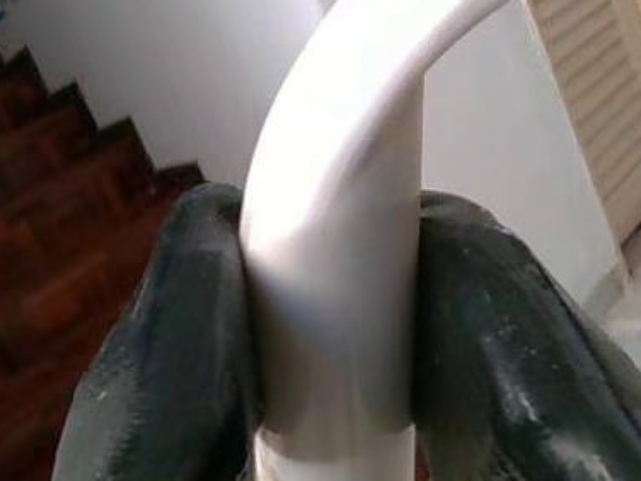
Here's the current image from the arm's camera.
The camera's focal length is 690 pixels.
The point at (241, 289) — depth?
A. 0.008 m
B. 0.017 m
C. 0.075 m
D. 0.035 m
C.
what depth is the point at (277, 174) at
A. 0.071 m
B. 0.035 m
A.
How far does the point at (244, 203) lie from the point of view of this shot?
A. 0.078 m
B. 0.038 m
A.
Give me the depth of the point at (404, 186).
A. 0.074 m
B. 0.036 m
A.
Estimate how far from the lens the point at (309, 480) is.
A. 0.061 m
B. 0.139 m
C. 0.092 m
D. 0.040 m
C.
